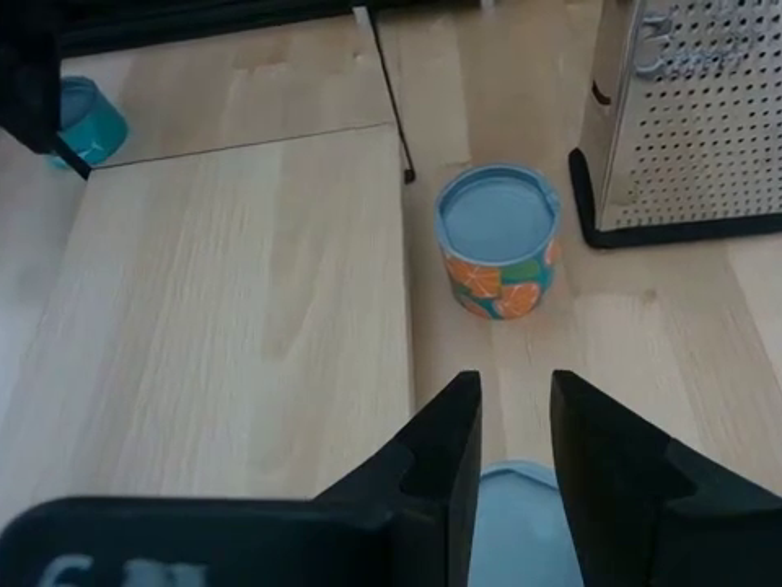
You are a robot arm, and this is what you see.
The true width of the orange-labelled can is 5.7 cm.
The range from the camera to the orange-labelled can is 26.4 cm.
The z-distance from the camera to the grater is 24.4 cm.
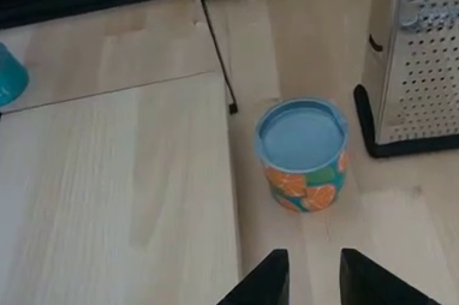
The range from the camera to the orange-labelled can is 26.4 cm.
